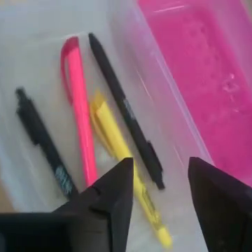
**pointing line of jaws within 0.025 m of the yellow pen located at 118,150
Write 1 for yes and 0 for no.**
0

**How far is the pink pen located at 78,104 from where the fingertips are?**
0.095 m

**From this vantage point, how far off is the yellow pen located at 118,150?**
0.180 m

